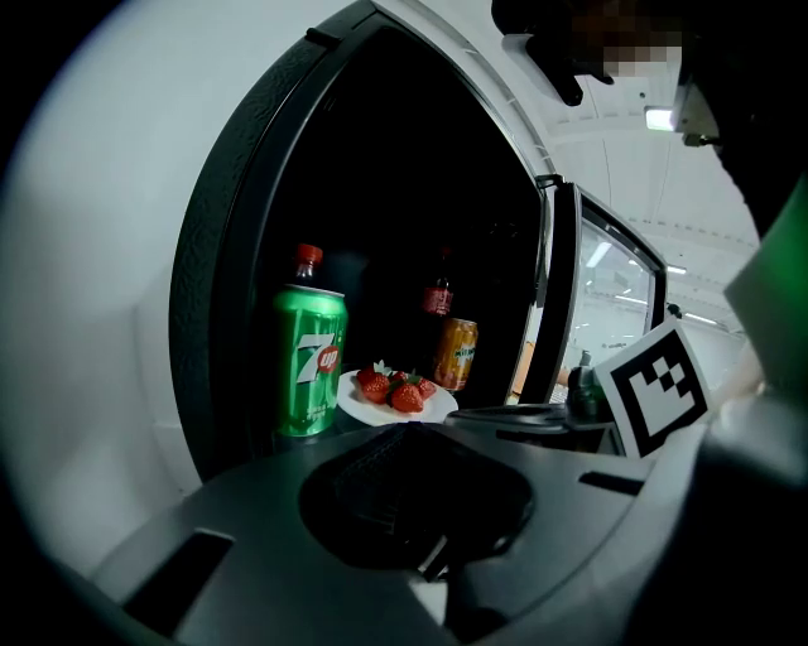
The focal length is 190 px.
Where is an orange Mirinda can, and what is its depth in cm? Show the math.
Position in the image: (458, 340)
Endpoints: (437, 350), (472, 359)
Size in pixels = sqrt((472 - 437)**2 + (359 - 350)**2) = 36 px
True size ~ 5.7 cm
Distance = focal length * true size / size in pixels = 190 * 5.7 / 36 = 30.1 cm
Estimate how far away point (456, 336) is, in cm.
27.7
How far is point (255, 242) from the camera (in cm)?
6.2
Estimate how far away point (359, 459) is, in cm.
6.6
